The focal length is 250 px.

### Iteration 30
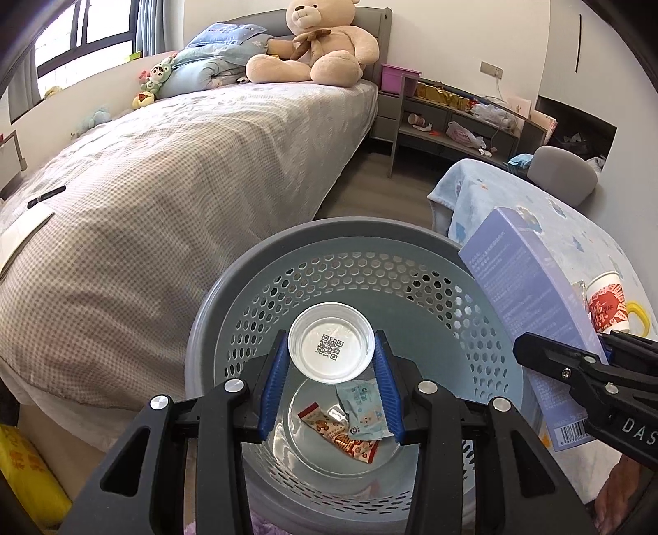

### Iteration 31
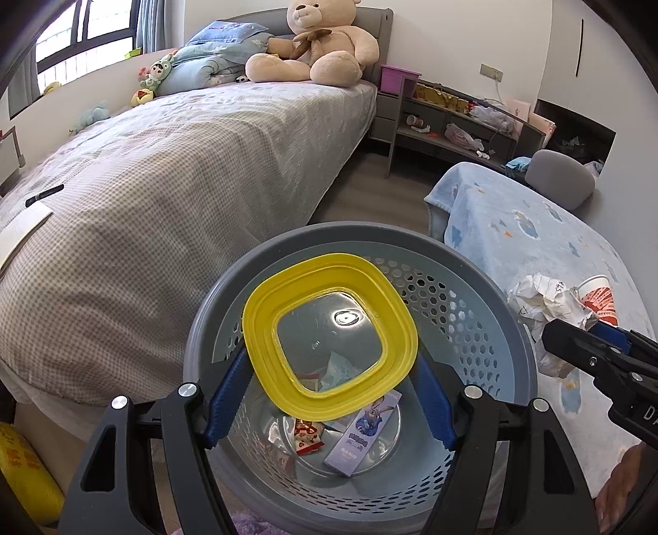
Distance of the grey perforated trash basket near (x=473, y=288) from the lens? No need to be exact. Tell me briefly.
Looks like 8 inches.
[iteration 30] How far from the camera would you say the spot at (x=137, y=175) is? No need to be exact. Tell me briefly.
It's about 9 inches away.
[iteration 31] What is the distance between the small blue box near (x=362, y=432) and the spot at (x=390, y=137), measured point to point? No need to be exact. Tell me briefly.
Straight line: 62 inches.
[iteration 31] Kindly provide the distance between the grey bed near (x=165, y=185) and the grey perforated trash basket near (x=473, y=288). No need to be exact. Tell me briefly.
About 15 inches apart.
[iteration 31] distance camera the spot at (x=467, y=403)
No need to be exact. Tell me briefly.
Around 3 inches.
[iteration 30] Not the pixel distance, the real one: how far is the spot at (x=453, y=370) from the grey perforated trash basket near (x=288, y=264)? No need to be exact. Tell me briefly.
roughly 8 inches
